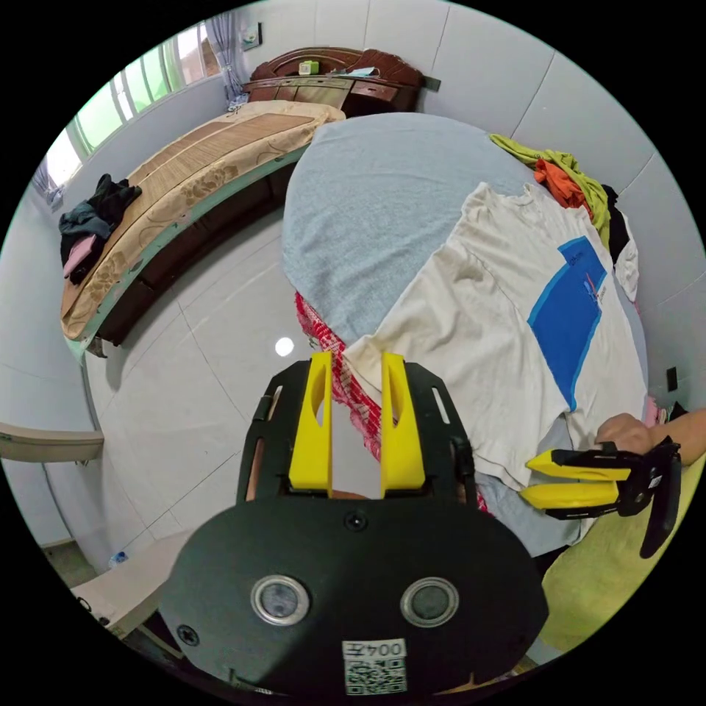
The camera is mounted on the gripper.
Query: Need depth of pixel (412, 207) from the camera. I need it in millimetres. Just the number.
Result: 243
Query: Need depth of pixel (515, 440) from the camera. I need it in millimetres. Just the number.
Result: 178
Query: Need depth of pixel (501, 267) from the camera. I need it in millimetres. Just the number.
Result: 228
Query: Need depth of pixel (346, 381) from the camera. I need it in millimetres. Just the number.
Result: 190
Query: Need depth of pixel (440, 460) from the camera. I need it in millimetres. Just the number.
Result: 66
Query: Need depth of pixel (412, 343) from the camera. I need it in millimetres. Just the number.
Result: 185
Query: From this vantage point, how far off is pixel (174, 387)? I need it in millimetres. Just the number.
Result: 935
Query: Give me the direct distance from pixel (412, 207) to pixel (501, 267). I need it in millimetres. Just the number.
Result: 150
